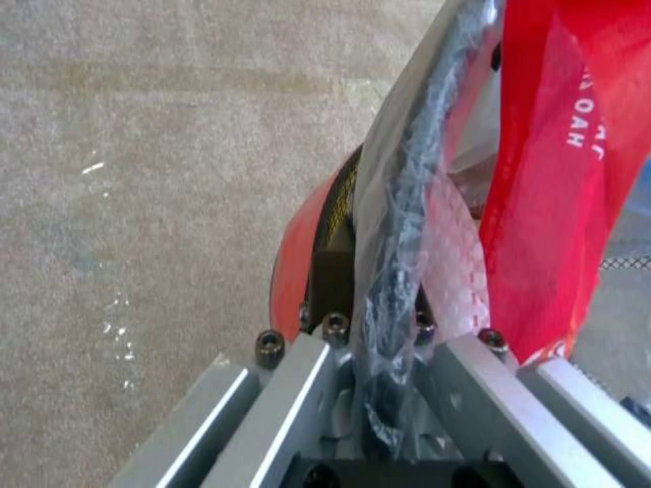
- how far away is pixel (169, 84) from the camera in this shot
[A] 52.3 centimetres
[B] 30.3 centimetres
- [A]
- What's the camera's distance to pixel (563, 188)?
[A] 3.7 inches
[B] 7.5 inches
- [A]
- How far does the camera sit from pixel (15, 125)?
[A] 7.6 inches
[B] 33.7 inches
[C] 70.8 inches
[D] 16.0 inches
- [D]
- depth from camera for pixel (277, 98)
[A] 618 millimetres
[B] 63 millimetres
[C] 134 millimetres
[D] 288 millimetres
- [A]
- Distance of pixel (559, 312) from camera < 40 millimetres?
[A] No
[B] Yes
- [A]
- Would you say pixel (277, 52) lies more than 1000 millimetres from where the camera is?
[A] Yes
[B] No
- [B]
